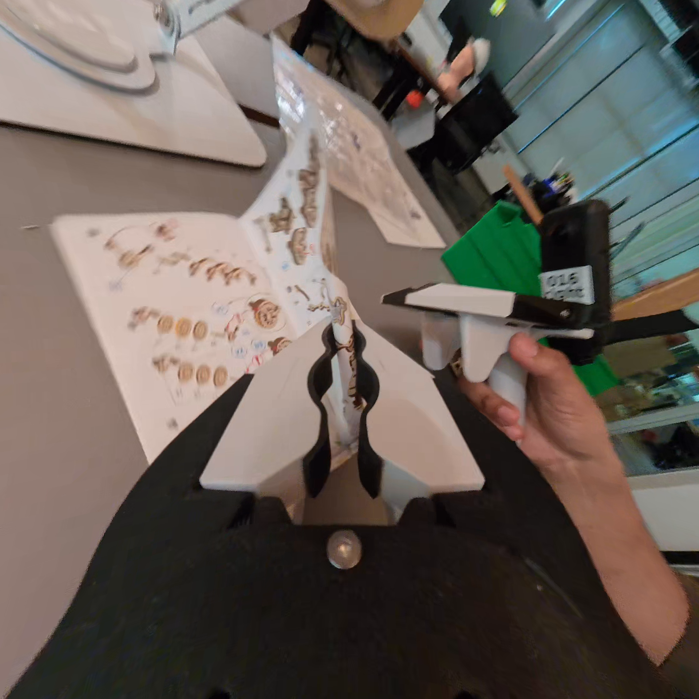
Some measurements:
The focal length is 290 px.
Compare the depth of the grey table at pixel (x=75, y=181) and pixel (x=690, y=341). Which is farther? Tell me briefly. pixel (x=690, y=341)
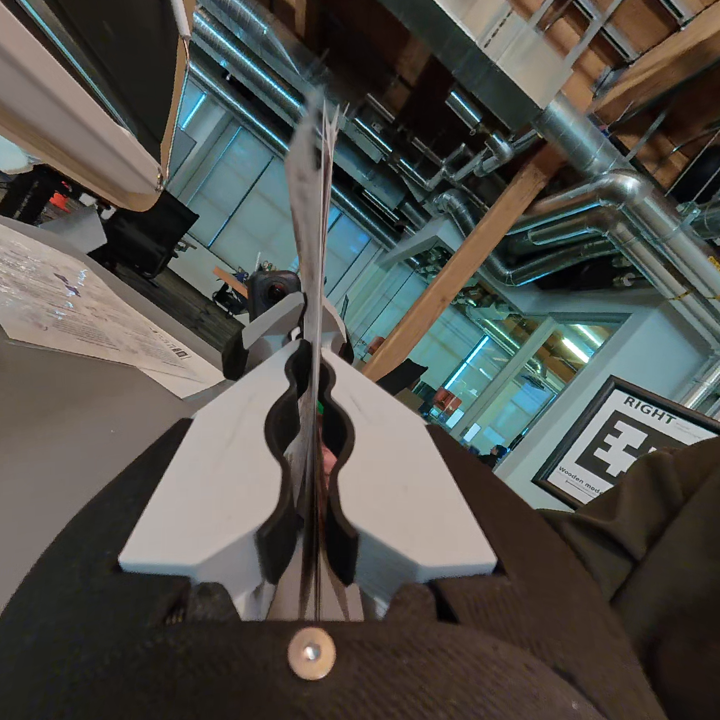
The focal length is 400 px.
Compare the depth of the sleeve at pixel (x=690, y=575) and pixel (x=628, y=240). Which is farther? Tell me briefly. pixel (x=628, y=240)
